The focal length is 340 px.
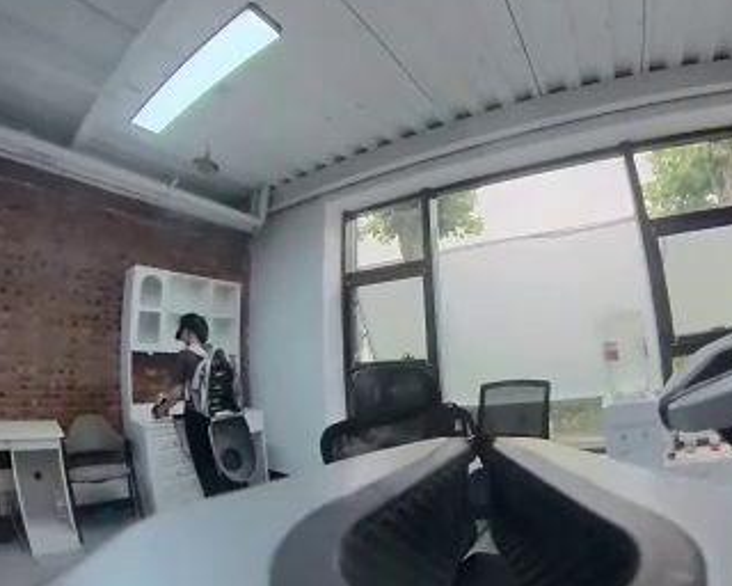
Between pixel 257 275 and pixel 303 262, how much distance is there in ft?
2.272

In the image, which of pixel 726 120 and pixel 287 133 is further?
pixel 287 133

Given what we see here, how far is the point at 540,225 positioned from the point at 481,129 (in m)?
0.854

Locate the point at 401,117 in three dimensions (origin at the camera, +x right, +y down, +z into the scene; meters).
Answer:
(0.212, -1.299, 2.386)

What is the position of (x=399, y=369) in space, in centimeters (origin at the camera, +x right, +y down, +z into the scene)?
(10.7, 26.3, 117.7)

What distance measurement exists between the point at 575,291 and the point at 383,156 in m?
1.862

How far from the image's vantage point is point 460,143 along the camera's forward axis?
231.7 cm

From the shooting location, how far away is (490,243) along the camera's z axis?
2.546 meters

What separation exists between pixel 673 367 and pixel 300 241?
3256 millimetres

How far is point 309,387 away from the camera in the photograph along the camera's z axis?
10.211 ft

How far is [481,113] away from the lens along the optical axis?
2222 millimetres

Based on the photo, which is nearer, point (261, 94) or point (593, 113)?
point (593, 113)

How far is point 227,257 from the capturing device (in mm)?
3657

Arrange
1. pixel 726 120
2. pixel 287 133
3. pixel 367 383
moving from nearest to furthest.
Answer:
pixel 367 383 → pixel 726 120 → pixel 287 133

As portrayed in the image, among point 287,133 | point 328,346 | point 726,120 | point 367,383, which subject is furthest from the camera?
point 328,346

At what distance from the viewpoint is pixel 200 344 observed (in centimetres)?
253.8

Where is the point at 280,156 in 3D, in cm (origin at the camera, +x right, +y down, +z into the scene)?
(-79.0, -117.0, 298.5)

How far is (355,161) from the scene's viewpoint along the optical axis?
9.561 feet

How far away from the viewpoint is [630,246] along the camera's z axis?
1.881 meters

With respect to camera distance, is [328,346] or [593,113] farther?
[328,346]

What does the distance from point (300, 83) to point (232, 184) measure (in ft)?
5.666

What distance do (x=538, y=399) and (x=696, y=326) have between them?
46.89 inches

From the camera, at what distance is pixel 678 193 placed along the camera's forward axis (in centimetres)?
166.6
